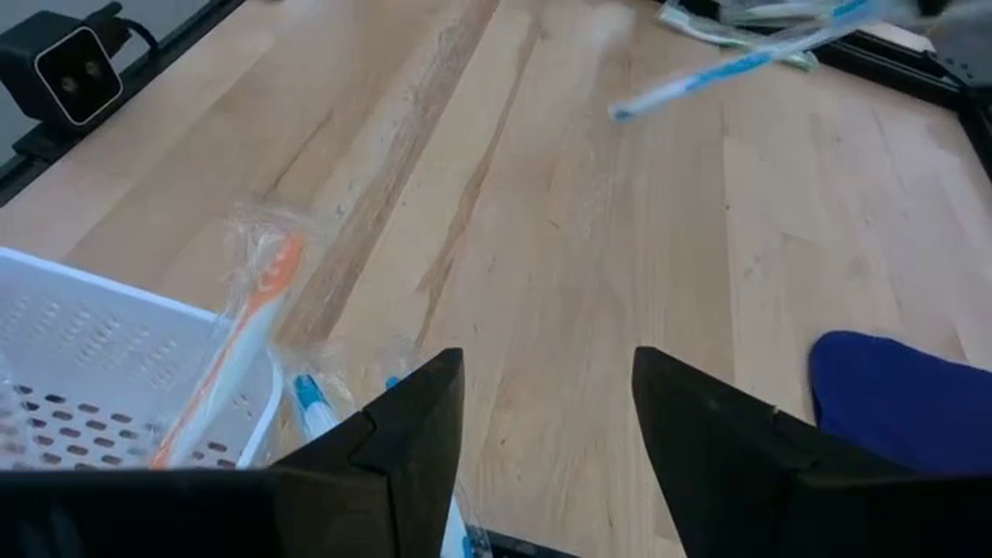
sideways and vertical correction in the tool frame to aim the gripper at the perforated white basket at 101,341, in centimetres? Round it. Go 16 cm left and 3 cm down.
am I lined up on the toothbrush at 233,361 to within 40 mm no
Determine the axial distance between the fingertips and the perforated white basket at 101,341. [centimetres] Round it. It's 7 cm.
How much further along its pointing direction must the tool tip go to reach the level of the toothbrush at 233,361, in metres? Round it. 0.04 m or so.
